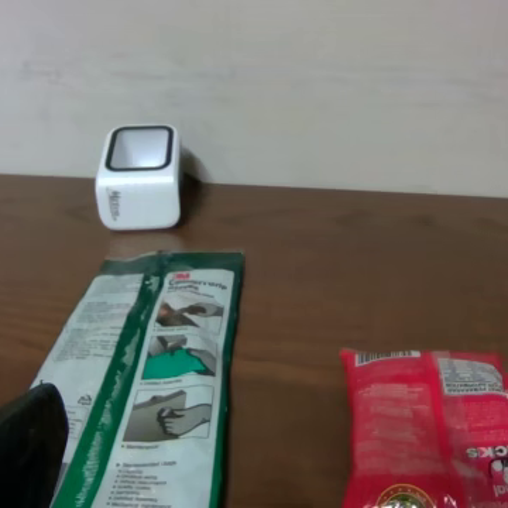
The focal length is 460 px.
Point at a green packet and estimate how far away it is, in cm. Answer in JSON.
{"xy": [136, 367], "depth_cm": 31.3}
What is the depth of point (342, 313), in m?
0.39
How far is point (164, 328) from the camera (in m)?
0.35
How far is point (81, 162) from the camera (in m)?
0.63
